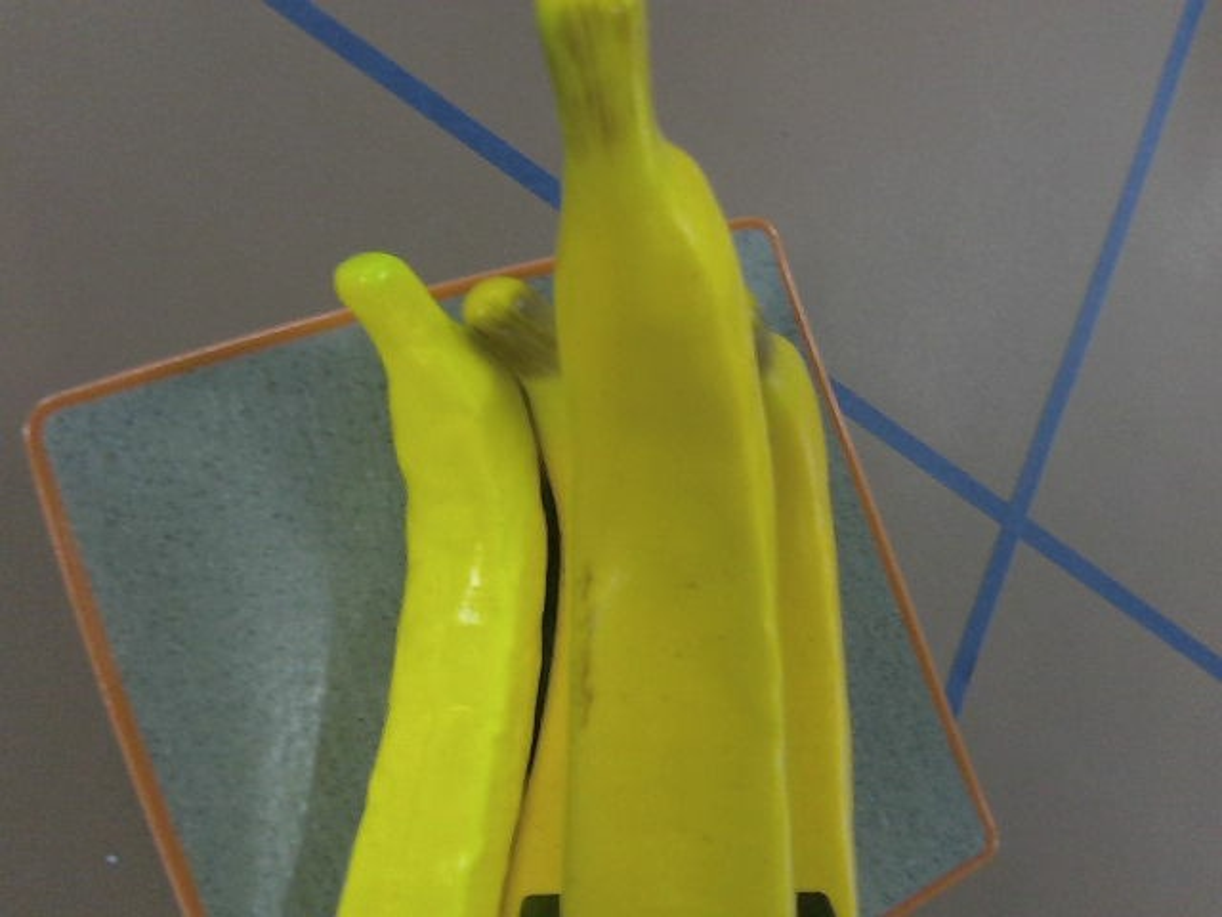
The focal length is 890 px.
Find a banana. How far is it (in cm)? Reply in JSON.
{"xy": [676, 822], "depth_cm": 11.7}
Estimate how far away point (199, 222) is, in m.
0.262
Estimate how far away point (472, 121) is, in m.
0.286
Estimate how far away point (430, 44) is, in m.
0.286
